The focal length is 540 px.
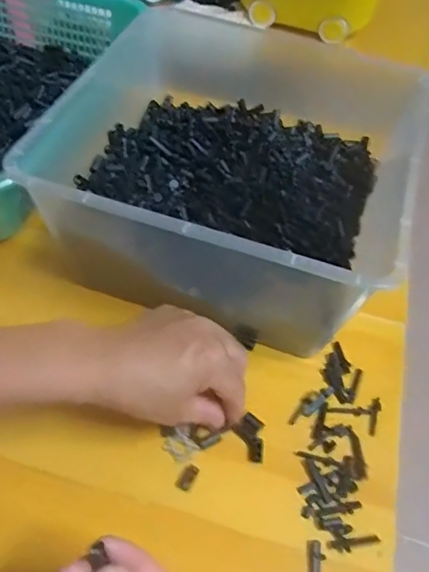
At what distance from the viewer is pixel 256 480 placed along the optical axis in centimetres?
41.0

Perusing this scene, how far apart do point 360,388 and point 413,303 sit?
1170 millimetres

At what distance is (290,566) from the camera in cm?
37.4

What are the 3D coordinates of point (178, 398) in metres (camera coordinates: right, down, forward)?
(-0.025, 0.078, 0.370)

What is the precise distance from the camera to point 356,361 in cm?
48.3

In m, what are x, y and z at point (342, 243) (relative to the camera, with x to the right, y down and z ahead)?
(0.122, -0.040, 0.514)

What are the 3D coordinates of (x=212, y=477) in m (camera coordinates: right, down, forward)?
(-0.002, 0.146, 0.406)

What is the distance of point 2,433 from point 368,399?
0.977ft

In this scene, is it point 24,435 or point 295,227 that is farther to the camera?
point 295,227

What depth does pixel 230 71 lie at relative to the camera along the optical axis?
72.4 centimetres

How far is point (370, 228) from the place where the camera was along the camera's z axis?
21.09 inches

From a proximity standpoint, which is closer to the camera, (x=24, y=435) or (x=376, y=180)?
(x=24, y=435)

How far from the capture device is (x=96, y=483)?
0.394 metres

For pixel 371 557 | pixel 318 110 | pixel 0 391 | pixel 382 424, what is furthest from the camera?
pixel 318 110

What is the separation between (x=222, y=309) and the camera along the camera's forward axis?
1.538ft

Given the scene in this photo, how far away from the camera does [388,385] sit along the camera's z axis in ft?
1.540

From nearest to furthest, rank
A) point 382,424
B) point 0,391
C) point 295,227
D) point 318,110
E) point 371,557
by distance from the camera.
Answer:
point 0,391, point 371,557, point 382,424, point 295,227, point 318,110

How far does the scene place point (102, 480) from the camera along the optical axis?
39.6 centimetres

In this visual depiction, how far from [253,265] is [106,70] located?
232mm

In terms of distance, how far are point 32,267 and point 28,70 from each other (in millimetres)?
299

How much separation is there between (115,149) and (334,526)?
390 mm

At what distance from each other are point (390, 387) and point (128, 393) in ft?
0.790

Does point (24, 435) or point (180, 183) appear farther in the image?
point (180, 183)
